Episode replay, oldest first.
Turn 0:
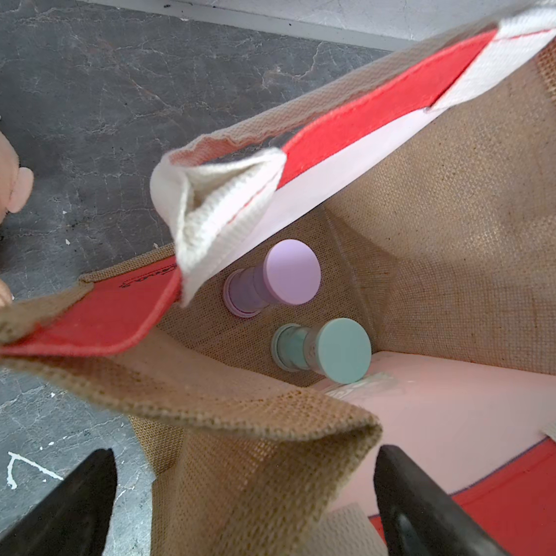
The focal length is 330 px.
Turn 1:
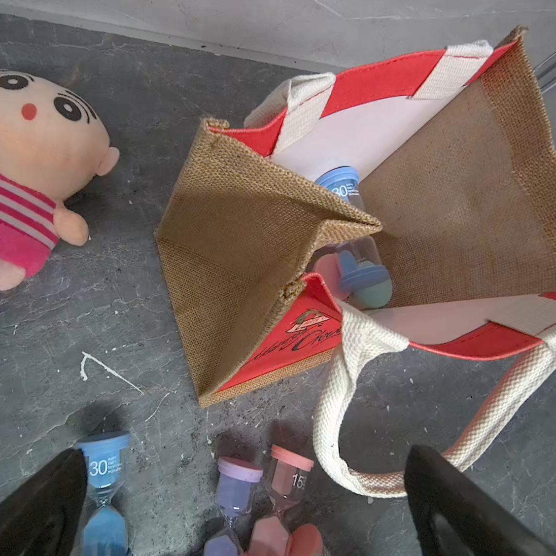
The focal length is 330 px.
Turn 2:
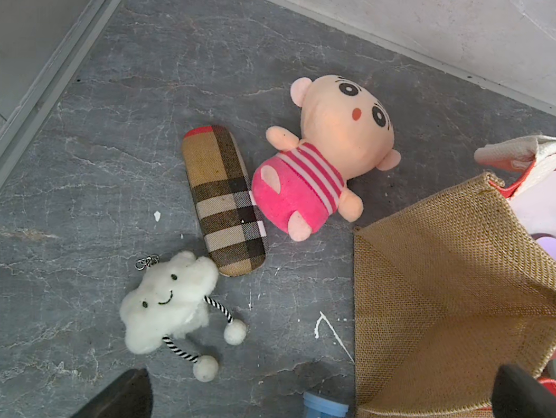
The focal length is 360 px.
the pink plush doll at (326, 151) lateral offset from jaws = 0.005 m right
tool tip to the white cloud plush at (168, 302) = 0.269 m
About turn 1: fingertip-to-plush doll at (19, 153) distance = 0.294 m
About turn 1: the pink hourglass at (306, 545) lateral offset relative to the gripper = 0.056 m right
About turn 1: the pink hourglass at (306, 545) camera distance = 0.306 m
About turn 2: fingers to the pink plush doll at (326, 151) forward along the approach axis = 0.288 m
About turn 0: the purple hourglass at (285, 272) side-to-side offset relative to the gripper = 0.027 m right
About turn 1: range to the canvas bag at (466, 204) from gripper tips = 0.282 m
